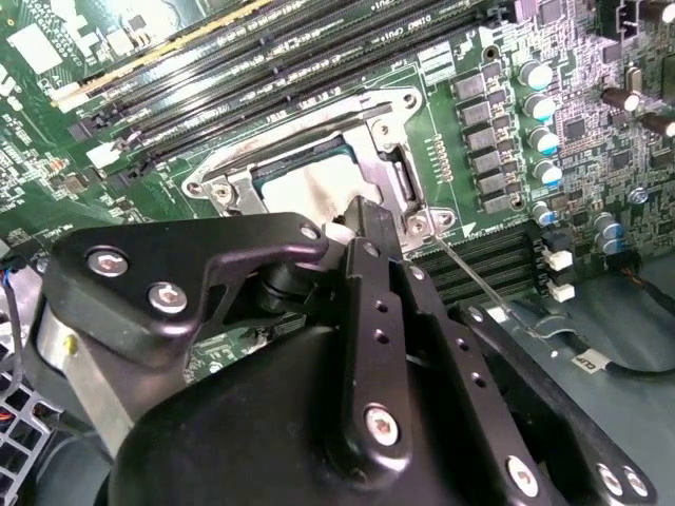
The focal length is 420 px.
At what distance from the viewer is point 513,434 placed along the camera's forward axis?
0.07 m

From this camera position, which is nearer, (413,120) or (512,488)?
(512,488)

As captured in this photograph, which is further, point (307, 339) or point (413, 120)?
point (413, 120)

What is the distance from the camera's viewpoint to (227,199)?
17.3 cm

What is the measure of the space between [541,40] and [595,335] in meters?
0.13

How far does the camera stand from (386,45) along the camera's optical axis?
5.71 inches

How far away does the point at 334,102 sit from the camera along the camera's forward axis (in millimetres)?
156

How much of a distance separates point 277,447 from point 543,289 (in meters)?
0.17

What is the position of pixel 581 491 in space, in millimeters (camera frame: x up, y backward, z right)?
(-46, -78, 46)

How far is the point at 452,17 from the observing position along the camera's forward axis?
14.0cm

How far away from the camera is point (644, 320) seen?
18.2cm

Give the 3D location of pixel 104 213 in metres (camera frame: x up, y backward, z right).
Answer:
(0.016, -0.183, -0.102)

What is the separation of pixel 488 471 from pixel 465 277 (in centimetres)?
14.7

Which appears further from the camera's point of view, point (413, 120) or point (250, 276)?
point (413, 120)

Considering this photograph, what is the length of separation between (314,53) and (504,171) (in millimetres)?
90

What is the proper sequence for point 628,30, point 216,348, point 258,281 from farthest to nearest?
point 216,348 > point 628,30 > point 258,281

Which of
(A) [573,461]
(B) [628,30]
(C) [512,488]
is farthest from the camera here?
(B) [628,30]

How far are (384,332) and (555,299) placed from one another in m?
0.16

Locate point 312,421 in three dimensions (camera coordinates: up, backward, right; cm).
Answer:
(-2.9, -7.0, -0.4)

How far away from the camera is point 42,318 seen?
76 millimetres

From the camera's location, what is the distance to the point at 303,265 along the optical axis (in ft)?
0.36

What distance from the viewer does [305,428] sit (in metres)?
0.07

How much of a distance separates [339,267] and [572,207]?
0.13 meters
